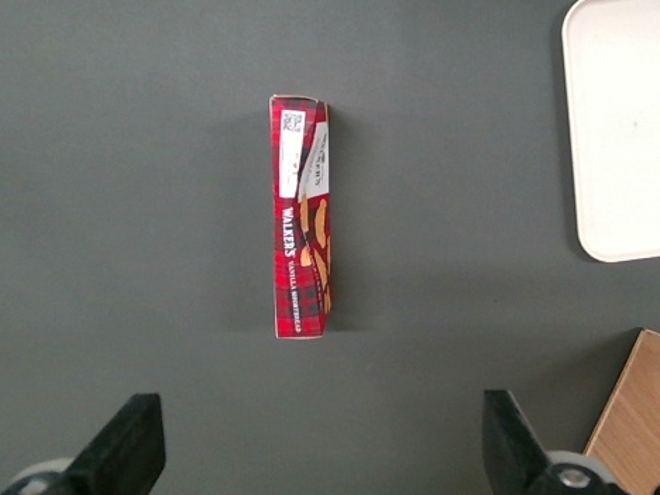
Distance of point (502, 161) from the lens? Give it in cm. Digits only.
54.1
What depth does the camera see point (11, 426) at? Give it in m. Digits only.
0.641
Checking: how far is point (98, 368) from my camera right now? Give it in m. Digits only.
0.620
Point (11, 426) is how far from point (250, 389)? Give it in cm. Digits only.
27.5
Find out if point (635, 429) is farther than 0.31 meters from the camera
Yes
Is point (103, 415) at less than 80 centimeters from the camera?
Yes
